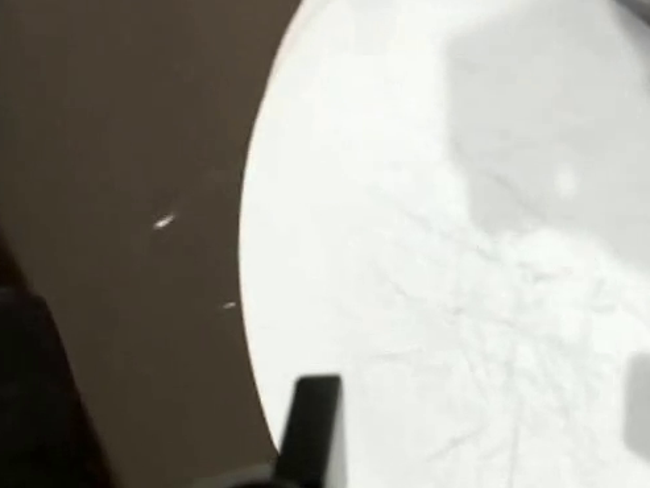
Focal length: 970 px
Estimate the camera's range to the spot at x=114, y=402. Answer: The spot at x=114, y=402 sits about 21.9 in away.
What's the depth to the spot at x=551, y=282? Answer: Looks like 8.2 in.
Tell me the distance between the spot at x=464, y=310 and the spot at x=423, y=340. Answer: About 0.7 in.
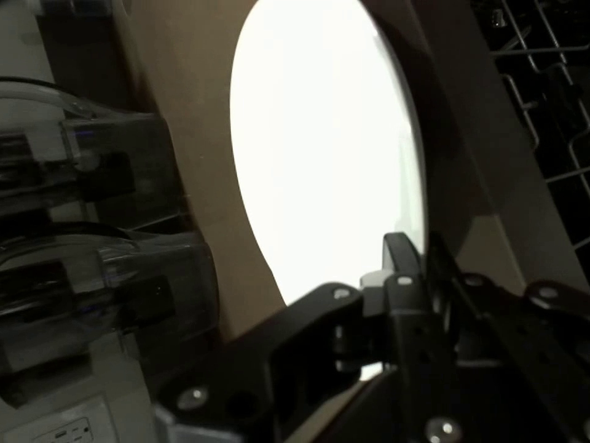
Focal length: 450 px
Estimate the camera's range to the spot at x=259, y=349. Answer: The spot at x=259, y=349 sits about 3.9 in away.
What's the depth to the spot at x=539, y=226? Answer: Looks like 7.6 in.
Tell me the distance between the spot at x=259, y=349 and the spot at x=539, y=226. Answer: About 6.0 in.
